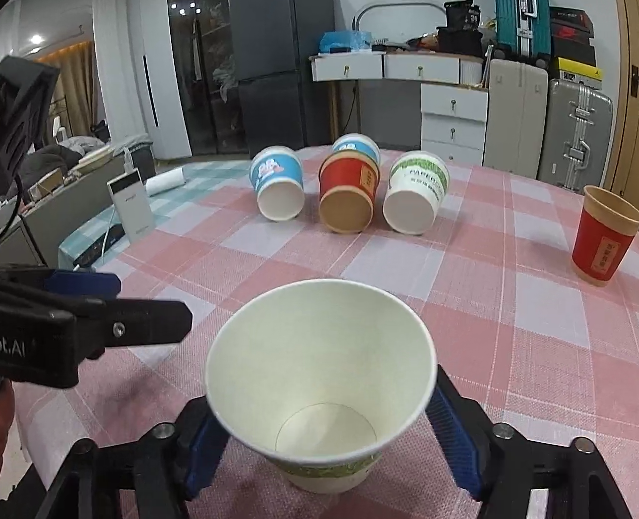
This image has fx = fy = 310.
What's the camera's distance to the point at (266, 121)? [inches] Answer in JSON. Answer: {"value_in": 75.9}
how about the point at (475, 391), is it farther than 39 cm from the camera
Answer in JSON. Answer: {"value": false}
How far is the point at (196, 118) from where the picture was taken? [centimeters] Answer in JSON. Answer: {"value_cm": 234.6}
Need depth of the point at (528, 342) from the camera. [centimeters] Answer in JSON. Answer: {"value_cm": 18.0}
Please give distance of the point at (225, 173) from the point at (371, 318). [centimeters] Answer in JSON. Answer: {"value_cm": 87.8}
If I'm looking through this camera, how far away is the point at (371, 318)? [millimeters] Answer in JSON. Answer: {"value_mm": 119}
